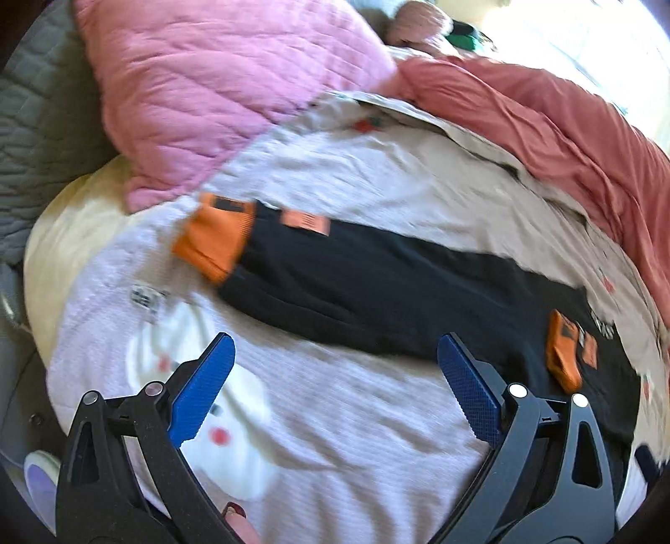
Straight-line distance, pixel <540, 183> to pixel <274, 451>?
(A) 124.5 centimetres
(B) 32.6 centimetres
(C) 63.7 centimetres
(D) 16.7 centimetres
C
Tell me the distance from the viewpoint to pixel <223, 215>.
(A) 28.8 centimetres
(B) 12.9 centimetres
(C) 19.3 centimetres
C
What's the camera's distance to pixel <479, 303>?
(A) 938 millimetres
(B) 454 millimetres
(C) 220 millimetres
C
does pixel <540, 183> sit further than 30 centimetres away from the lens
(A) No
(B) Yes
B
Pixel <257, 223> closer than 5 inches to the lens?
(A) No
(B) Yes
A
